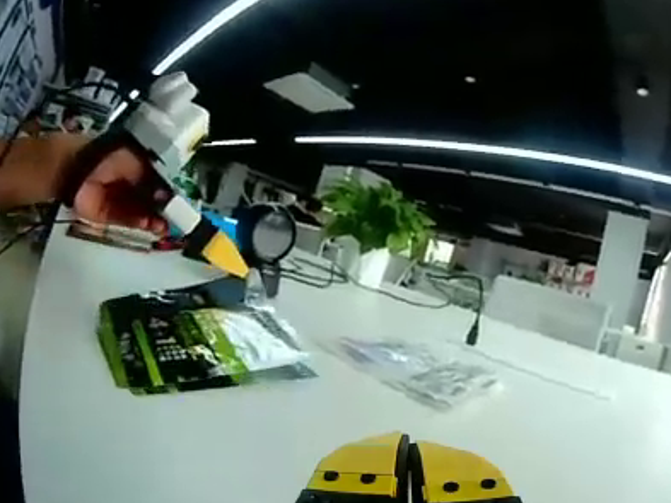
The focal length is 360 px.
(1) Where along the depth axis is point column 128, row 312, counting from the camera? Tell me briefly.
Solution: Looking through the camera, point column 128, row 312 is about 251 millimetres away.
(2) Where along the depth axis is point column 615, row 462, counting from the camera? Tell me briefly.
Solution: Looking through the camera, point column 615, row 462 is about 184 millimetres away.
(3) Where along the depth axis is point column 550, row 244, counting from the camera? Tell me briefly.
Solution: Looking through the camera, point column 550, row 244 is about 4376 millimetres away.
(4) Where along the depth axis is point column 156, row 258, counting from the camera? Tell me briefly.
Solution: Looking through the camera, point column 156, row 258 is about 569 millimetres away.
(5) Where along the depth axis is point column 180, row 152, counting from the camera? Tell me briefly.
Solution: Looking through the camera, point column 180, row 152 is about 299 millimetres away.
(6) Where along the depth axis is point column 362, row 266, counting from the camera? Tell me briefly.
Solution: Looking through the camera, point column 362, row 266 is about 1076 millimetres away.
